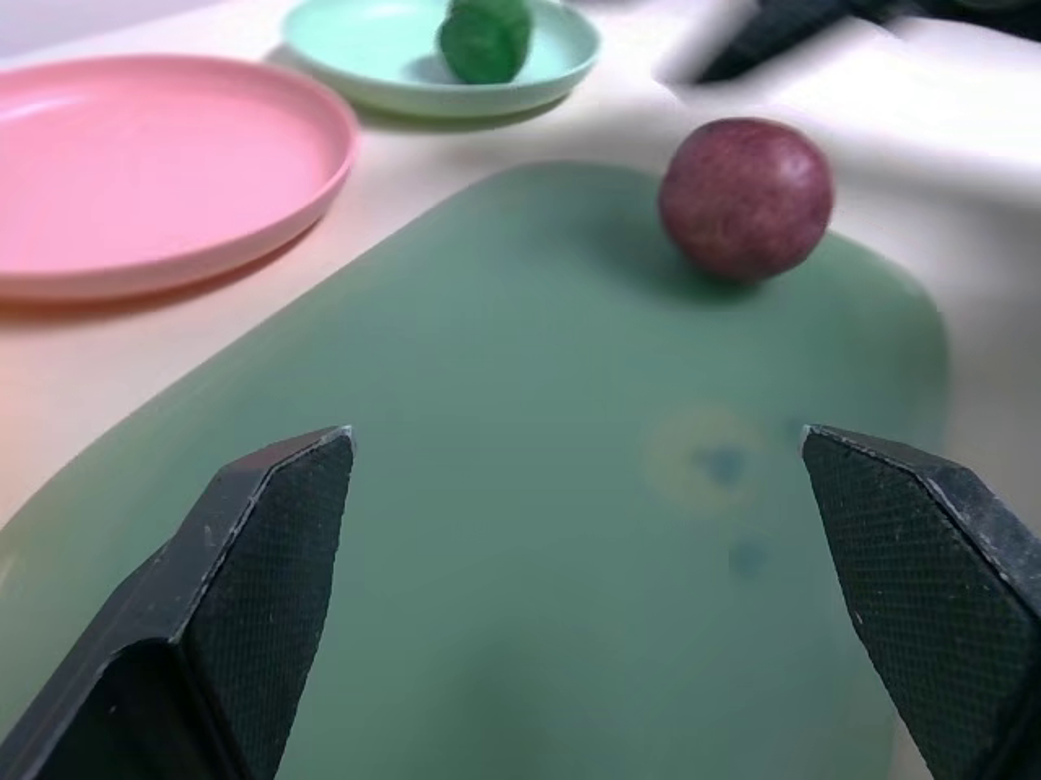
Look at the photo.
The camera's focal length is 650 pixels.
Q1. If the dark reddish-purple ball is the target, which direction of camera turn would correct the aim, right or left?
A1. right

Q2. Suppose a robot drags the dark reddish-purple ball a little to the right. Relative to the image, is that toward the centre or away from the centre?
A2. away from the centre

